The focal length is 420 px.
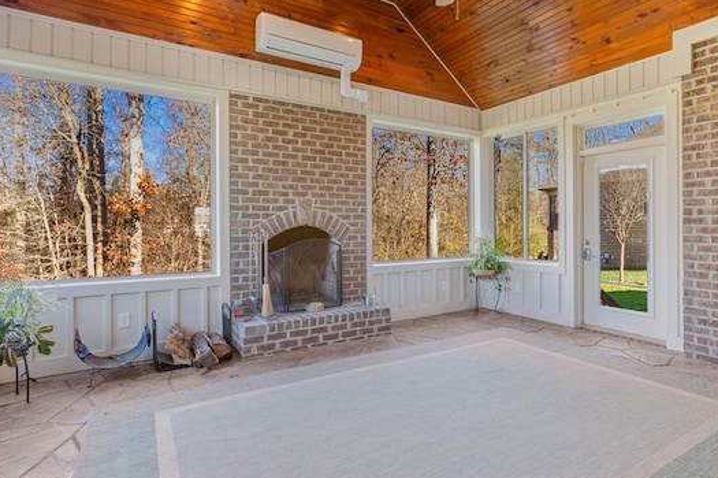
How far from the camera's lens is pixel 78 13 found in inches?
142

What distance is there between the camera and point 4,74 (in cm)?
355

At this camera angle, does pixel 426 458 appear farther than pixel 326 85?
No

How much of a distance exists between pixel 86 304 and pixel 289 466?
8.59 ft

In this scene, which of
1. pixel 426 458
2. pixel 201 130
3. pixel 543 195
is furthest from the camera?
pixel 543 195

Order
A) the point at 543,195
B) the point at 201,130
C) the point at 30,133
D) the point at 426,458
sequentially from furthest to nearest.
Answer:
the point at 543,195, the point at 201,130, the point at 30,133, the point at 426,458

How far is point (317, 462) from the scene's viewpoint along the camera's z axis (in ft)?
7.38

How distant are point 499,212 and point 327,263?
273 cm

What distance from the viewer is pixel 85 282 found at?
12.4 feet

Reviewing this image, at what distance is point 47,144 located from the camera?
3723 millimetres

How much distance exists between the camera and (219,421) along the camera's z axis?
2744mm

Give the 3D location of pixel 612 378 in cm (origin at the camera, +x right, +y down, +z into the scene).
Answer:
(202, 111, 327)

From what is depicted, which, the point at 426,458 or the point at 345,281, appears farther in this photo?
the point at 345,281

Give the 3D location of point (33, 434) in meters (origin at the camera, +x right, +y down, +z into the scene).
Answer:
(-1.96, 1.17, 2.68)

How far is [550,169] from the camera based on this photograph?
17.3ft

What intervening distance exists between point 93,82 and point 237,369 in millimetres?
2872

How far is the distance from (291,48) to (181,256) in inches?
93.4

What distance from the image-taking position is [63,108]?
3.76m

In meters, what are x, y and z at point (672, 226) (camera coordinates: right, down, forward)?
(3.09, -0.12, 3.95)

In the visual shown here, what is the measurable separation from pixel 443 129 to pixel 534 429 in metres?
4.19

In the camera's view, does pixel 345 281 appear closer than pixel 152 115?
No

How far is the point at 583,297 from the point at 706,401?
2189mm

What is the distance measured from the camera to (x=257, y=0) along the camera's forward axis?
418 centimetres
